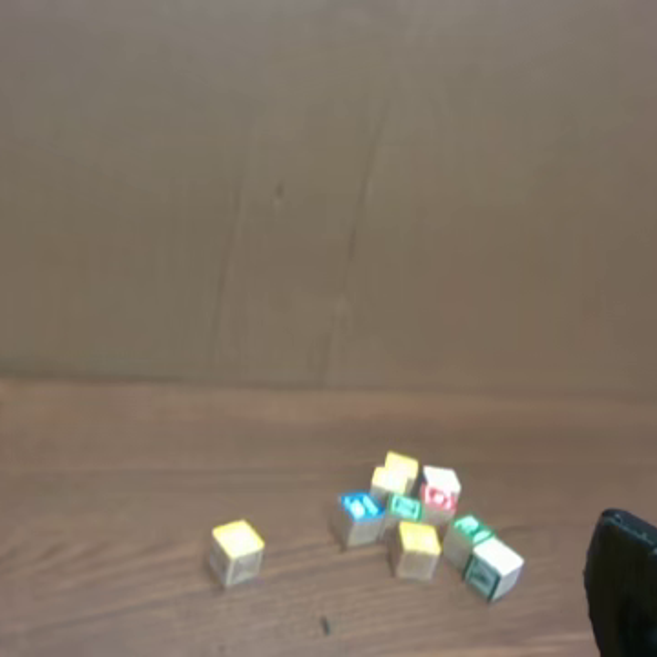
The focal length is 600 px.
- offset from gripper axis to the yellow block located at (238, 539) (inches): left 1; down 10
